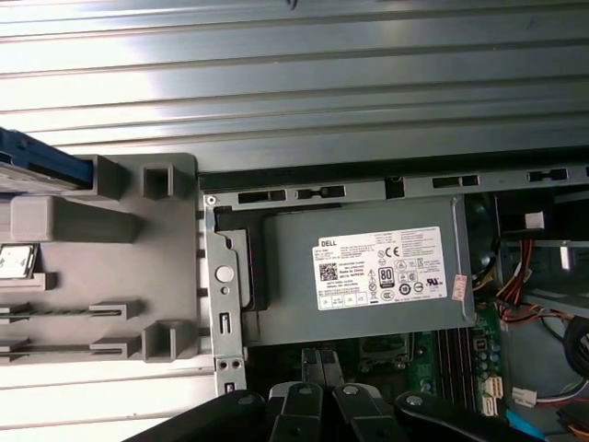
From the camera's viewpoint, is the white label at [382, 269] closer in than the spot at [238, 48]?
Yes

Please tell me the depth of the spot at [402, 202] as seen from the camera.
0.218 m

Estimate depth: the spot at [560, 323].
0.370 m

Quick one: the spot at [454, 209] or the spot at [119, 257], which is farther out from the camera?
The spot at [119, 257]

